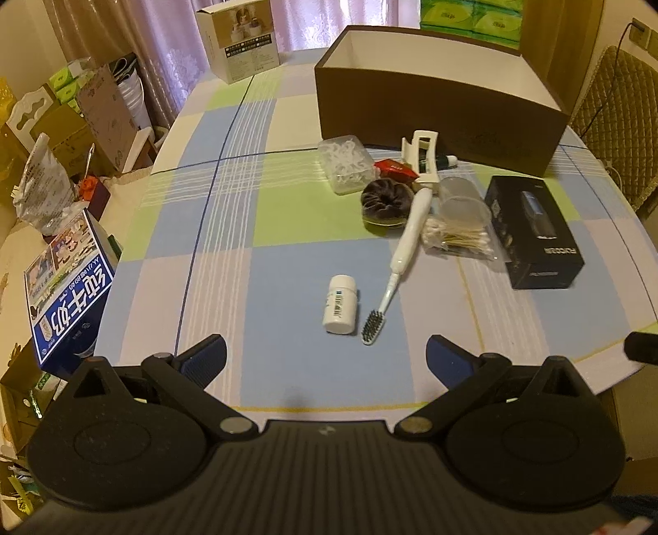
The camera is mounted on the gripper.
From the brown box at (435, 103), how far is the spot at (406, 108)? Around 41 millimetres.
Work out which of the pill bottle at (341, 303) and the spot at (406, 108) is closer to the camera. the pill bottle at (341, 303)
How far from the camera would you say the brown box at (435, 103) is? Its depth is about 324 millimetres.
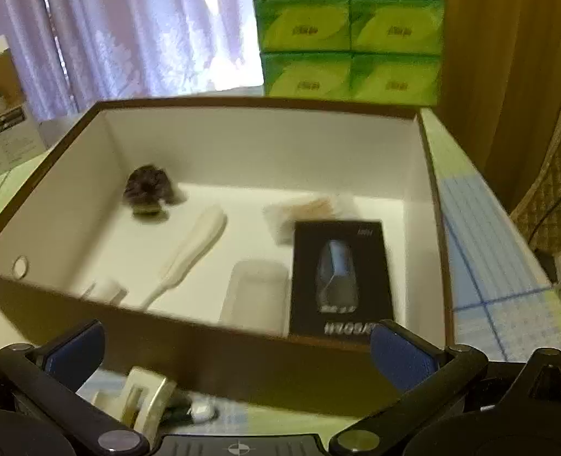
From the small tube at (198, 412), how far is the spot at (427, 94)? Around 524 millimetres.
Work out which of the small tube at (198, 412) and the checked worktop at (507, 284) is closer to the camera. the small tube
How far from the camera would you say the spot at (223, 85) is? Its depth is about 1482 millimetres.
